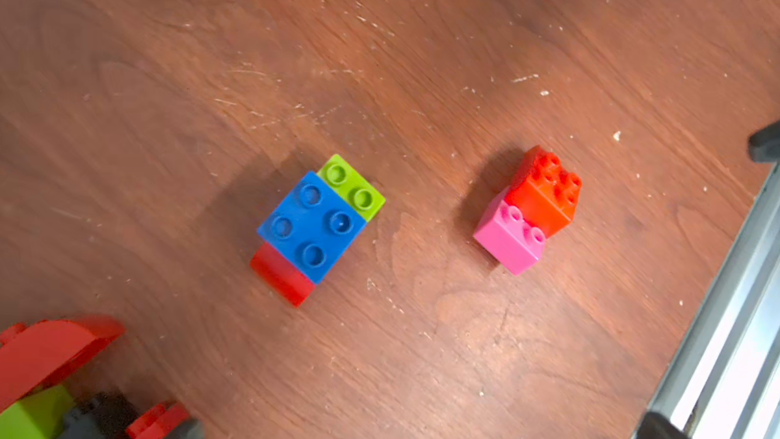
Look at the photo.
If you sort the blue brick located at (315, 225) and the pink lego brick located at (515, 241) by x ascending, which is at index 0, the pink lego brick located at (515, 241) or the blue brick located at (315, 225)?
the blue brick
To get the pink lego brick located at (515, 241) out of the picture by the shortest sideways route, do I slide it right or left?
right
